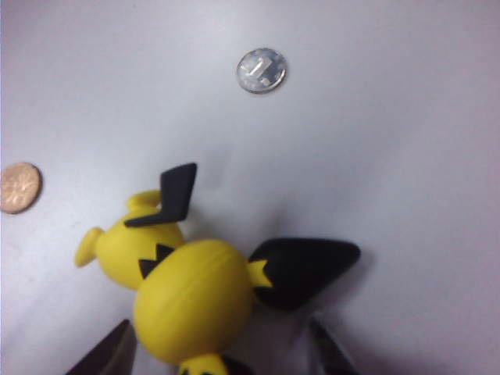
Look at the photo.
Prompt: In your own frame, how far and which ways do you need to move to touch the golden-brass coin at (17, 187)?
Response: left: 84 mm; up: 9 mm; forward: 53 mm

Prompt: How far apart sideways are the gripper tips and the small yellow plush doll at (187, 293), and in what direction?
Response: left: 7 mm

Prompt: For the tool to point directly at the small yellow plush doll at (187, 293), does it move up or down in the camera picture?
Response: up

